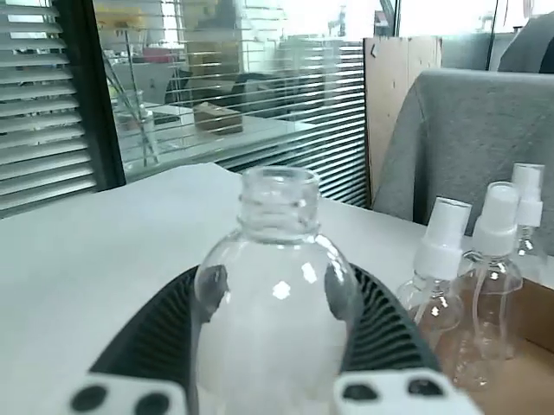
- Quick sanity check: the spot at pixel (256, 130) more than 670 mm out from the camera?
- yes
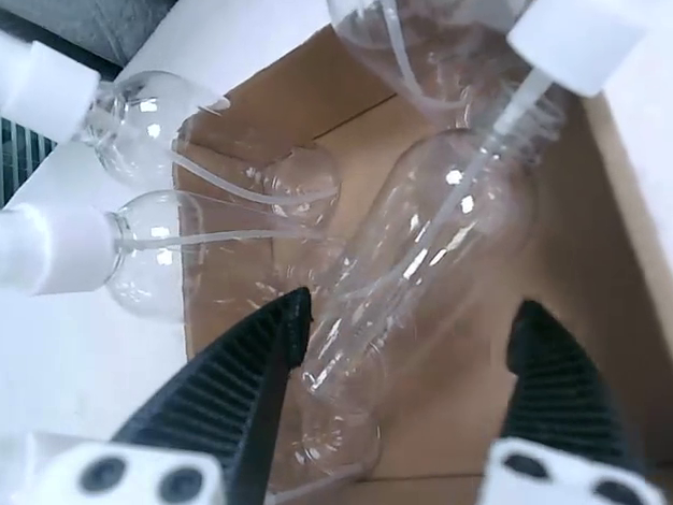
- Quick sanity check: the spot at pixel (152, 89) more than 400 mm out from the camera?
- no
